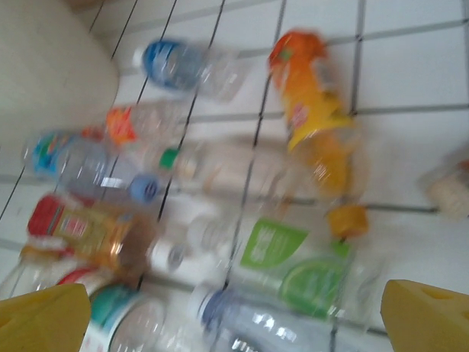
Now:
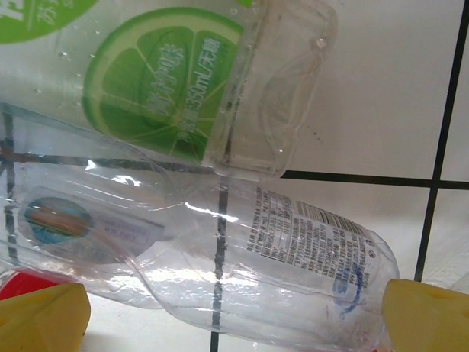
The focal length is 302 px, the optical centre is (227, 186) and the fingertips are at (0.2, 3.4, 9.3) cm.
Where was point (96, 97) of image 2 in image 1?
[284, 289]
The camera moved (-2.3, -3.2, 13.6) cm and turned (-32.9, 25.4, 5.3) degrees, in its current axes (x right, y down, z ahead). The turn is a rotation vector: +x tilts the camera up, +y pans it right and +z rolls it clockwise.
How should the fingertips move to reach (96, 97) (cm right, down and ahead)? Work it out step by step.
Same point in image 1: (284, 289)
Lens distortion: too large to triangulate
Depth ≈ 8.0 cm
Right of the camera = (x − centre x) × depth / focal length = (96 − 227) × 8.0 / 302 = -3.5 cm
Down from the camera = (y − centre y) × depth / focal length = (97 − 186) × 8.0 / 302 = -2.4 cm
Offset = (right, down, depth) − fingertips = (-3.5, -2.4, 8.0) − (0.2, 3.4, 9.3) = (-3.7, -5.8, -1.3) cm
Between the fingers? no
